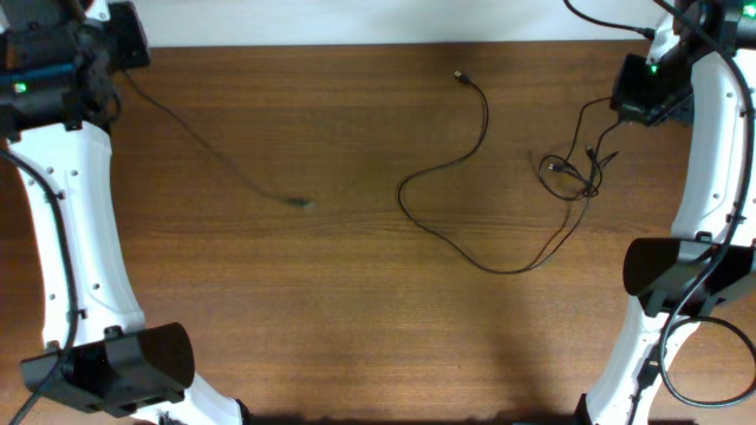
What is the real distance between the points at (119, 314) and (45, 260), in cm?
7.3
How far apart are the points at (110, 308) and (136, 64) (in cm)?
31.8
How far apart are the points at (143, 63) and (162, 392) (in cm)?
36.6
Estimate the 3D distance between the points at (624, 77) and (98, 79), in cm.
59.2
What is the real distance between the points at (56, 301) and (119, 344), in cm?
6.2
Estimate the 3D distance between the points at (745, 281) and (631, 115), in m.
0.269
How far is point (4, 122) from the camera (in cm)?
43.6
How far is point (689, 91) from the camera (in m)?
0.609
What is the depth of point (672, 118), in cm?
66.8
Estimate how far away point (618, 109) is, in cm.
68.7
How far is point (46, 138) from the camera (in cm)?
43.6
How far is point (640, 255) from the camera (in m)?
0.567
